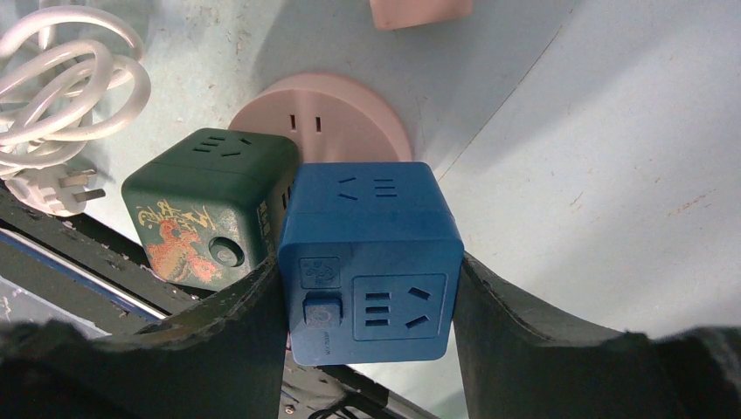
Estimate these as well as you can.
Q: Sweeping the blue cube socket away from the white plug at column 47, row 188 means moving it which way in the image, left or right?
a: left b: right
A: b
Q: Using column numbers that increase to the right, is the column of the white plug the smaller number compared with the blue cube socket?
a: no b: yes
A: b
